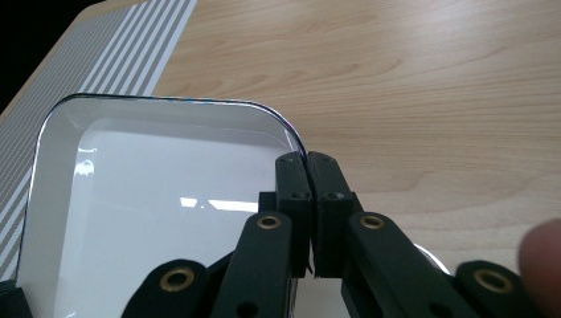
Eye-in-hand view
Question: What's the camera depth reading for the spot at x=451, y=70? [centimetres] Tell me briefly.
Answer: Somewhere near 20.2 centimetres.

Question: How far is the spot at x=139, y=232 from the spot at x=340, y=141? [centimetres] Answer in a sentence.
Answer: My estimate is 14.1 centimetres.

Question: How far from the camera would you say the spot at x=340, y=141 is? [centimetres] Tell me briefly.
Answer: Looks like 20.7 centimetres.

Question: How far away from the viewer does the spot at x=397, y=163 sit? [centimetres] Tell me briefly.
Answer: Roughly 18.4 centimetres from the viewpoint.

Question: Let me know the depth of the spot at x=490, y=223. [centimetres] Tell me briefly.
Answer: Maybe 15.1 centimetres.

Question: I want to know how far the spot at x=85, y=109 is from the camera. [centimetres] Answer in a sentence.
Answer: It's 16.7 centimetres away.

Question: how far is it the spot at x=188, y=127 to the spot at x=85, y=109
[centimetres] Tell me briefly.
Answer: Just about 6.4 centimetres.

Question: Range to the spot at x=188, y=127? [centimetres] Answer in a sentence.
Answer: I'd say 16.1 centimetres.

